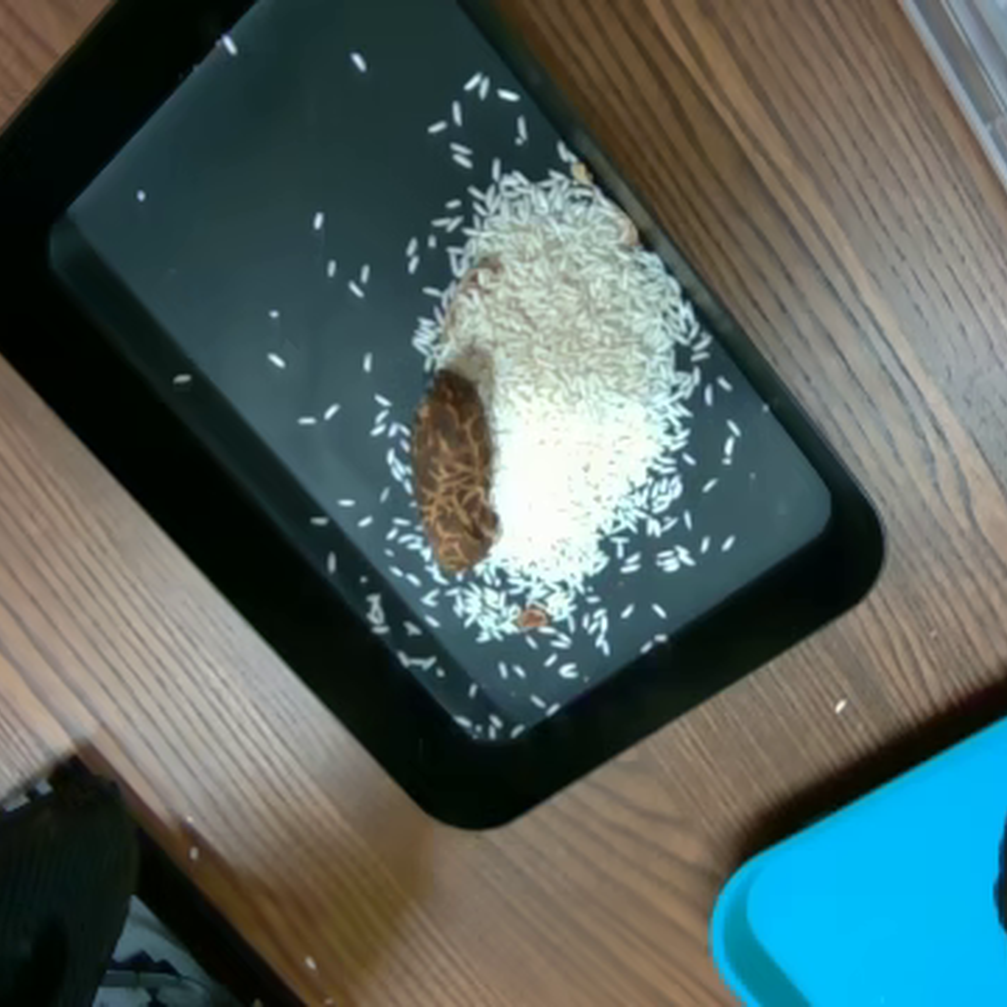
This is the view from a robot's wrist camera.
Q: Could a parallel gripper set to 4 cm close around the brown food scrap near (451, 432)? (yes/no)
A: yes
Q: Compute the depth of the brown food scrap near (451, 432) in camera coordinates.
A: 29.1 cm
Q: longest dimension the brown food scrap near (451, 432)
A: 6.7 cm
